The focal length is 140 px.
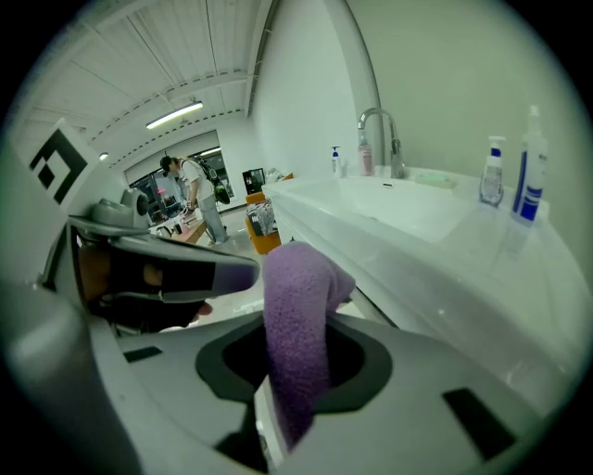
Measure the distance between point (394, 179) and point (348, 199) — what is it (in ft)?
0.750

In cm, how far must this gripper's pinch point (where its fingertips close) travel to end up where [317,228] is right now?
14.3

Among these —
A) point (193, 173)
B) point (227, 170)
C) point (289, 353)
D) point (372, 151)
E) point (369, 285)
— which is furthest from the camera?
point (227, 170)

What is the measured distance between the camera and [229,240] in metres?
2.196

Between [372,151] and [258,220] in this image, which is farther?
[258,220]

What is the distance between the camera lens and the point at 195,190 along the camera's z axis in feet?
5.076

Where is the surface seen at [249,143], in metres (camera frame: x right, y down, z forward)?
(-1.357, -2.732, 3.424)

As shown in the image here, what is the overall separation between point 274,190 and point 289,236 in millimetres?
234

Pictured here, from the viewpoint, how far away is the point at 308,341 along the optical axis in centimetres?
7.1

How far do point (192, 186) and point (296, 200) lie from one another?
193.5cm

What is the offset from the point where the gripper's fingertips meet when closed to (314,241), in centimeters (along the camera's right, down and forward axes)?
(5.2, -4.7, 26.1)

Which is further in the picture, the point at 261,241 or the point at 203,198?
the point at 203,198

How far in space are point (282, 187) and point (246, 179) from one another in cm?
358.8

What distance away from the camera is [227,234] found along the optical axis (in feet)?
8.088

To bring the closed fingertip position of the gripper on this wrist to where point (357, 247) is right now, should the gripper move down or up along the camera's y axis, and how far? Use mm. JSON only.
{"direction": "up", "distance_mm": 45}

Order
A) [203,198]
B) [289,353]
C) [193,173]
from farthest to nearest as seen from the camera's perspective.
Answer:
[203,198]
[193,173]
[289,353]

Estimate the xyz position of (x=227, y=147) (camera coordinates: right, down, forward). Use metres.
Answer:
(-2.010, -2.652, 3.360)

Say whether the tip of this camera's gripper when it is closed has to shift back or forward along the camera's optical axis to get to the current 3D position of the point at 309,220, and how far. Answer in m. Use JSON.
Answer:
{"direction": "forward", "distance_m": 0.140}

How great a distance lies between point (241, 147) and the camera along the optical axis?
344.1 cm

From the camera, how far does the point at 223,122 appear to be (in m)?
3.035

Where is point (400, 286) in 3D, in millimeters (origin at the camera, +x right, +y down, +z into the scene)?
(83, 38, 95)

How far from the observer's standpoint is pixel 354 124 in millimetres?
578

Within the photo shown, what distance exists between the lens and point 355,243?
141mm

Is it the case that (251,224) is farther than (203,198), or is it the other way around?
(203,198)

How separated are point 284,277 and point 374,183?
56.8 centimetres

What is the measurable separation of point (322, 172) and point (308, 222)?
93.3cm

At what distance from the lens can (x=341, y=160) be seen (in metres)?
0.692
